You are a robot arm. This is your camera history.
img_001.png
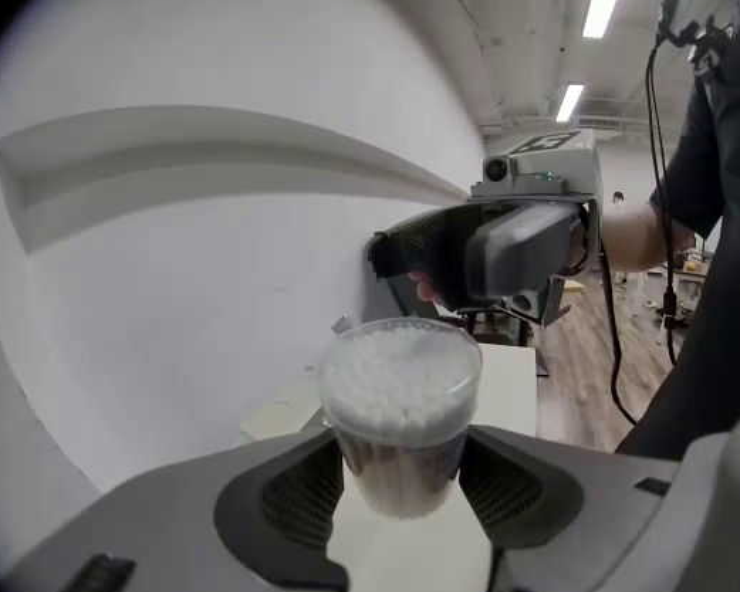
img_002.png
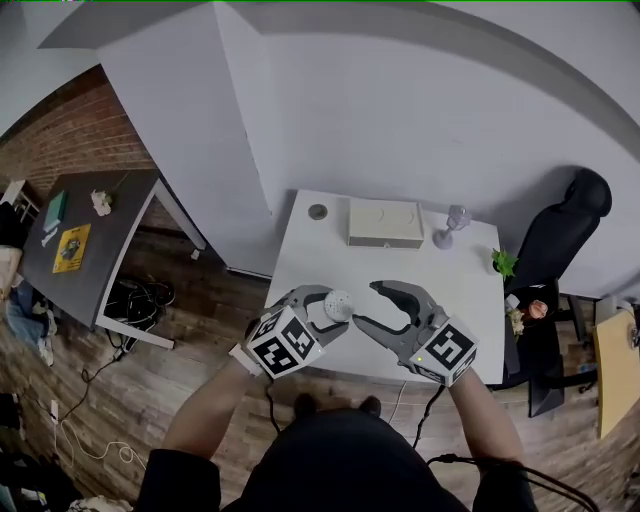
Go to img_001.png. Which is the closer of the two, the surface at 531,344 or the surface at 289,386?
The surface at 289,386
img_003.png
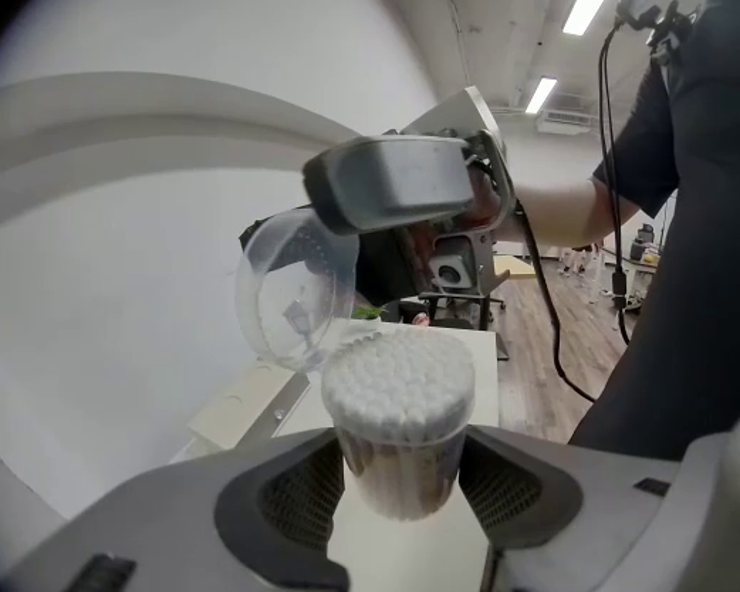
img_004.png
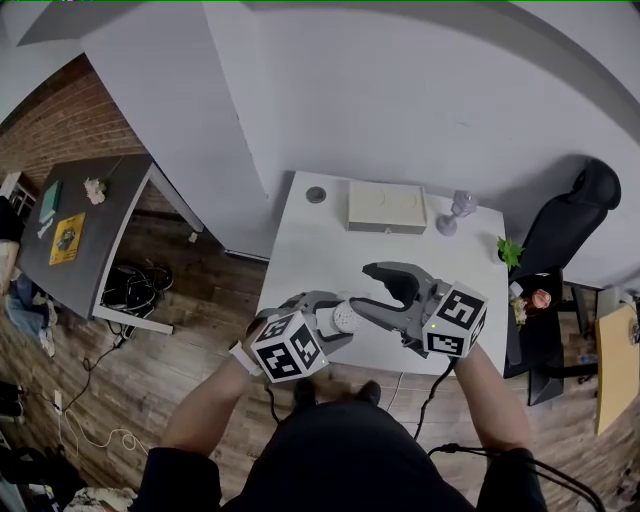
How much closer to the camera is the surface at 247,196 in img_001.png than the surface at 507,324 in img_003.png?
55.7 inches
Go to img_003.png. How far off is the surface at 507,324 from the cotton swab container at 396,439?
Approx. 95.6 inches
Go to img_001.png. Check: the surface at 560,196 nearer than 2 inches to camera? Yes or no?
No
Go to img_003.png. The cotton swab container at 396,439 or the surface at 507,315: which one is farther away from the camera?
The surface at 507,315
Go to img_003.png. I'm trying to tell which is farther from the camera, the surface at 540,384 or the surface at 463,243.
The surface at 540,384
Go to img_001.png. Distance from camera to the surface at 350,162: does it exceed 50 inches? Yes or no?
No
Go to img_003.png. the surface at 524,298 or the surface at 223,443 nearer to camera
The surface at 223,443
